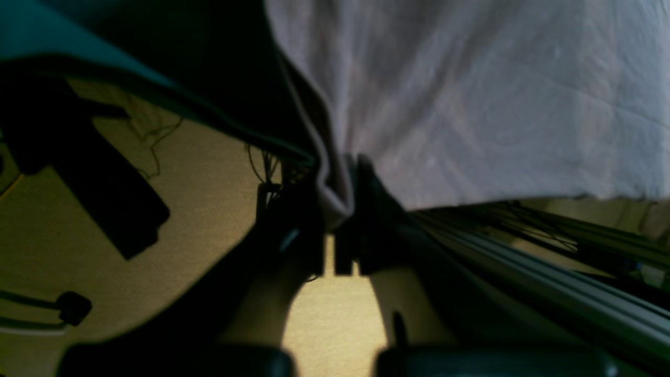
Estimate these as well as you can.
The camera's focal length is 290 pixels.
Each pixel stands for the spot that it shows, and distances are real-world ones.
1. Tell me how far it is between pixel (12, 325) and pixel (359, 322). Reply in plain English.
That's roughly 110.7cm.
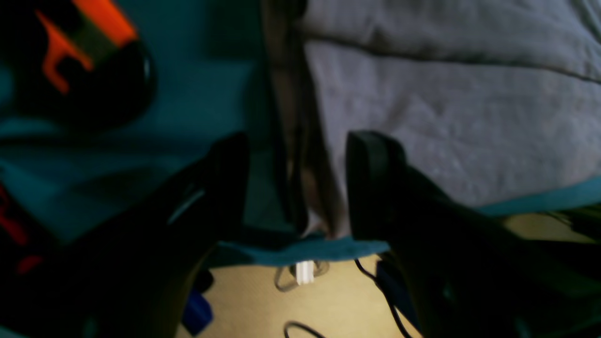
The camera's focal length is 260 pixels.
2. Tell me how far it is between pixel (508, 157) and pixel (559, 53). Reply in plain English.
That's roughly 9.7cm.
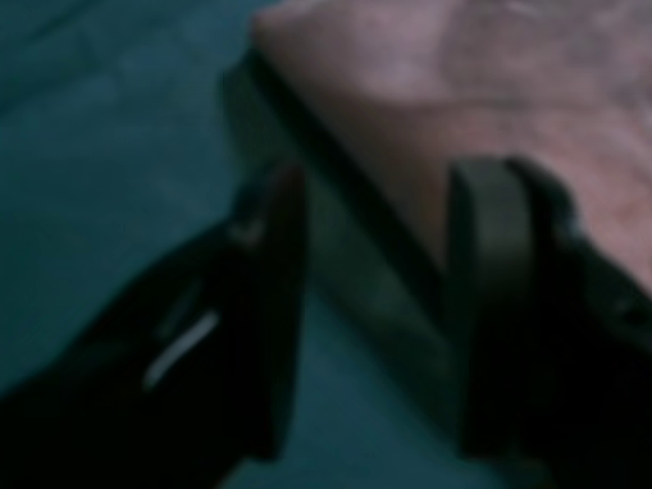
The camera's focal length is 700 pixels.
3. Tell me how far it is between pixel (434, 67) and pixel (13, 272). Reply in plain English.
That's roughly 12.1cm.
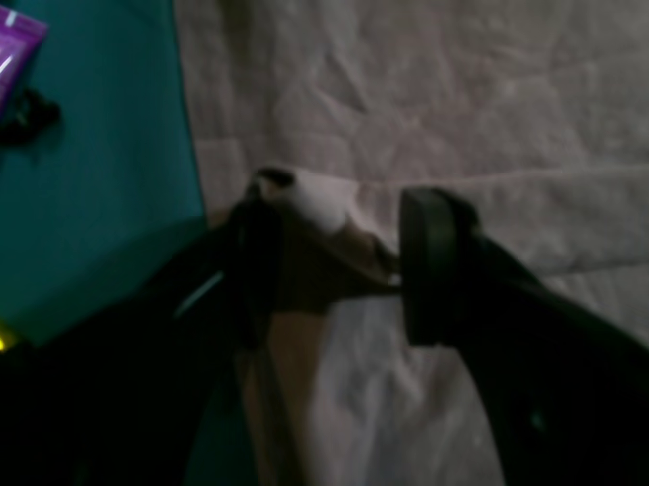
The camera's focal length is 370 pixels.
4. Tell me how far it is between pixel (611, 275) and pixel (109, 231). Reply in plain English.
That's roughly 19.5cm.
